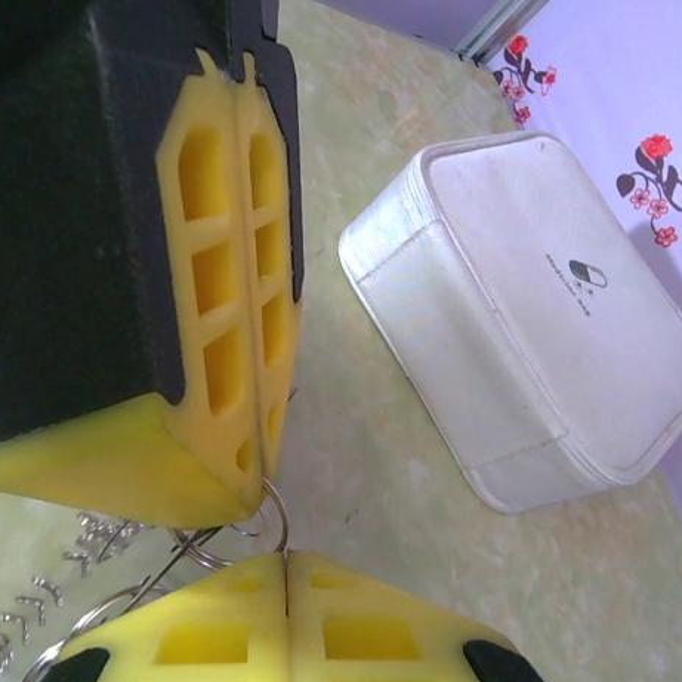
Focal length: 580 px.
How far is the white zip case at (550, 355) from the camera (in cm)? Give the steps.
Actual size ≈ 24.9 cm
Edges: (429, 148), (627, 485)
Apparent size = √((627 − 429)² + (485 − 148)²) = 391 px
Distance from the camera = focal length × actual size / apparent size = 580 × 24.9 / 391 = 36.9 cm
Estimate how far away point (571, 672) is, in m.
0.388
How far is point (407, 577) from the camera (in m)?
0.354
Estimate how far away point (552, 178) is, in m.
0.455
